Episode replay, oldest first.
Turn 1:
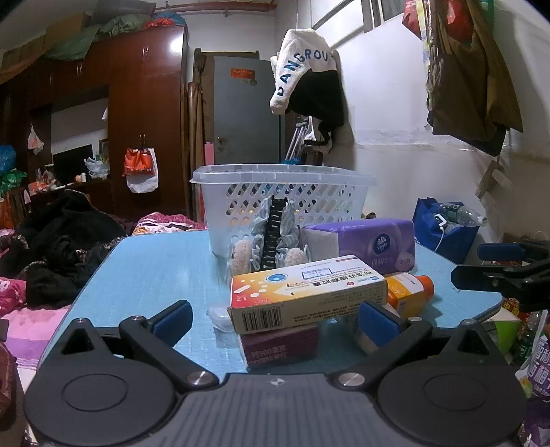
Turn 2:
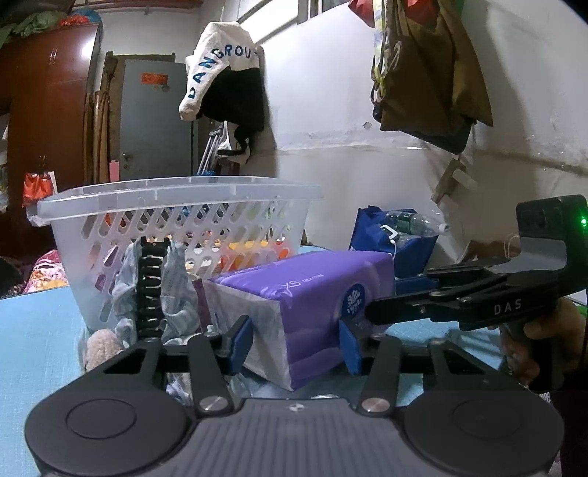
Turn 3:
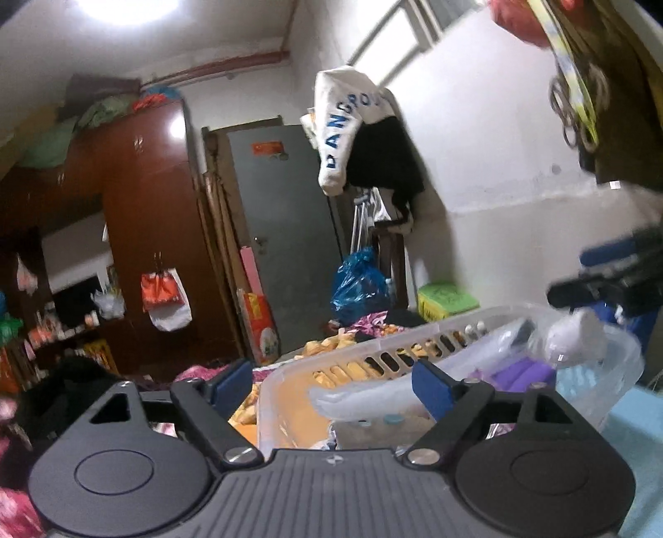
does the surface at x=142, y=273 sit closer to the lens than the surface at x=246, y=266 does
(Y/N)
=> Y
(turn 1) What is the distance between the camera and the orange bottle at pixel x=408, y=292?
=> 9.0 in
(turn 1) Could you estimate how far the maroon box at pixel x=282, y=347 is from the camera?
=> 7.2 in
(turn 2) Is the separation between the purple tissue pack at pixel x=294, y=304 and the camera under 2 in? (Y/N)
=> N
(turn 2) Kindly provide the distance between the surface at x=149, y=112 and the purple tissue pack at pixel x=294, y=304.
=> 109.8 in
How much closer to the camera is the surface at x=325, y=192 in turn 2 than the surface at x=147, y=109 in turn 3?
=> 28.1 in
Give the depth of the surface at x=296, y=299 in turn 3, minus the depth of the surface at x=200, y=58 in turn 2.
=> 67.0 in
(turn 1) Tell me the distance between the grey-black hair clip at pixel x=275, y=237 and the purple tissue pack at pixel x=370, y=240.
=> 4.1 in
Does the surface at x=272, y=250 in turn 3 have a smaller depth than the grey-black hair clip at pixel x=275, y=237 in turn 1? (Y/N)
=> N
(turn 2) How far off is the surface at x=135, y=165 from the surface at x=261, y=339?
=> 106.2 in
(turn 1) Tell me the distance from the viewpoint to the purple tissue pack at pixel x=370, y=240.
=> 10.5 in
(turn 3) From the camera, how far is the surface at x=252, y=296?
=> 97.6 in
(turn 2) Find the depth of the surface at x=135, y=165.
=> 85.8 in
